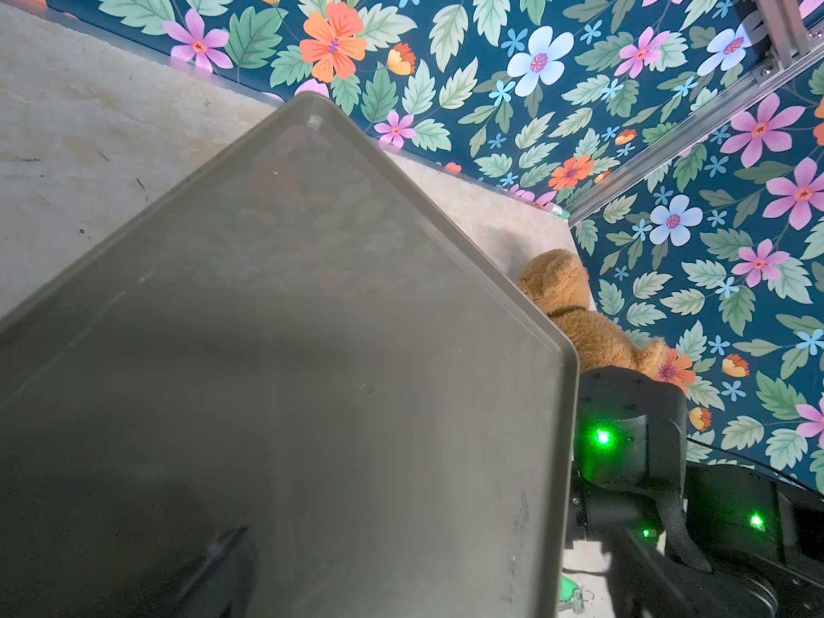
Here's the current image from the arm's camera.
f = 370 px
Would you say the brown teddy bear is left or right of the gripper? right
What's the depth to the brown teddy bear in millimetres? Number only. 500
